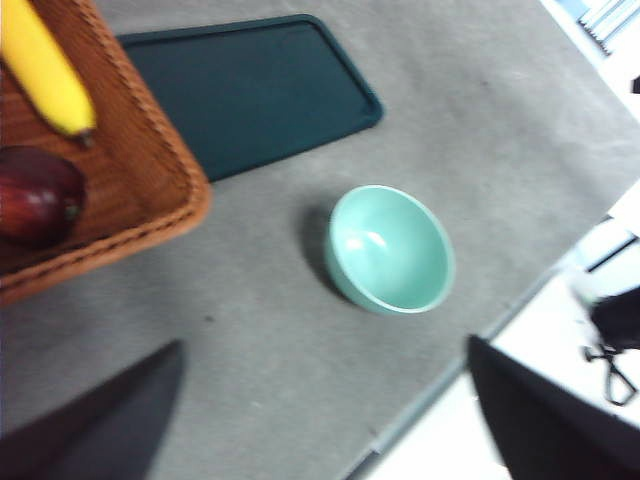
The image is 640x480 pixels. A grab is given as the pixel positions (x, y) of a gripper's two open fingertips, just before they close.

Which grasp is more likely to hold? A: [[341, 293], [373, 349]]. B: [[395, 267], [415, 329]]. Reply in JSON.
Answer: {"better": "B", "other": "finger_hits_object"}

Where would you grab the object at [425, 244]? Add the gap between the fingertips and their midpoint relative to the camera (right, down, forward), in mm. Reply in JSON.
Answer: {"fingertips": [[382, 258], [412, 347]], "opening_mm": 83, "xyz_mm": [62, 54, 403]}

